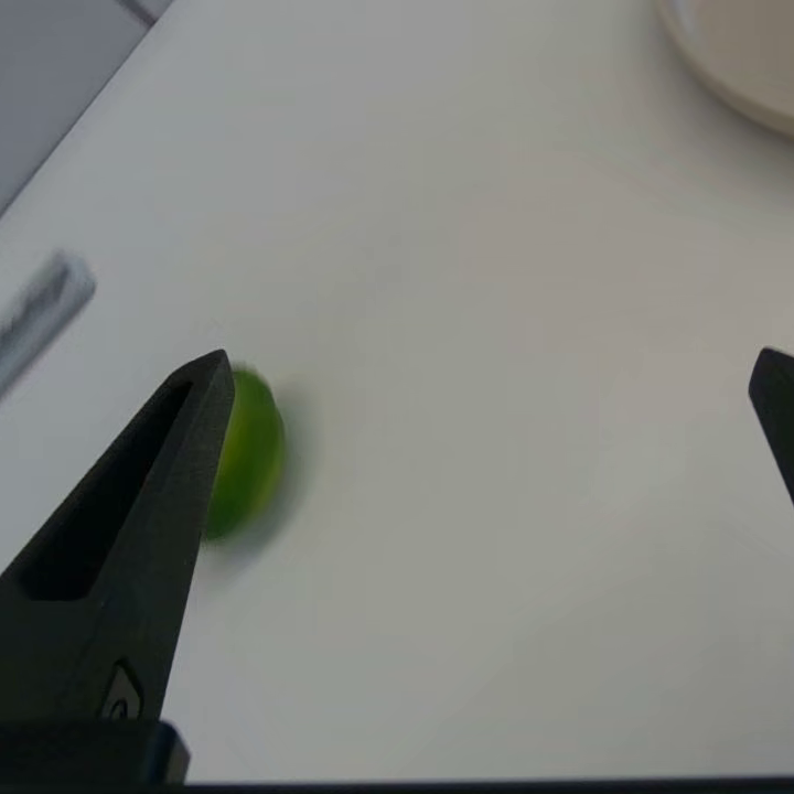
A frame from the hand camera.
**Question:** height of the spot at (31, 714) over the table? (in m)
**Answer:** 0.245 metres.

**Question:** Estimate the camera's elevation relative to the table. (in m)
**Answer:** 0.291 metres.

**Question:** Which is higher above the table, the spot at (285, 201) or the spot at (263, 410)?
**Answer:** The spot at (263, 410).

